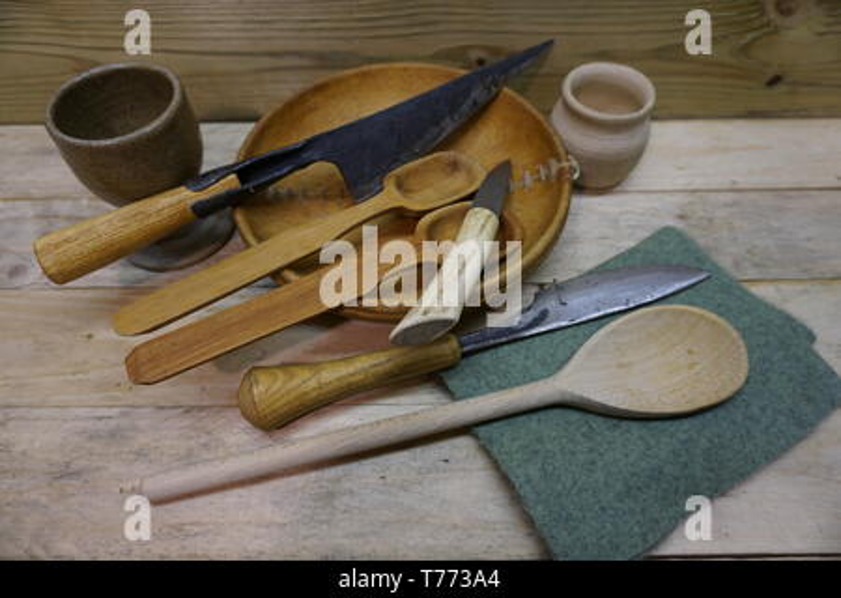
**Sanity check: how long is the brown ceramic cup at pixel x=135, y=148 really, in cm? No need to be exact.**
12 centimeters.

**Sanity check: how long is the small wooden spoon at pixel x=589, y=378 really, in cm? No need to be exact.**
32 centimeters.

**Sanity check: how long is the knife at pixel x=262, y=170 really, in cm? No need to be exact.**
31 centimeters.

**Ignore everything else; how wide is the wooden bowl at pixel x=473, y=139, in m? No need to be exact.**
0.19 meters.

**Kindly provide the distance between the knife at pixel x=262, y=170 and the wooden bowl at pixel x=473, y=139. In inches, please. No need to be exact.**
5 inches.

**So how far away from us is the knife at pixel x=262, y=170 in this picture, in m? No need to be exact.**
0.54 meters.

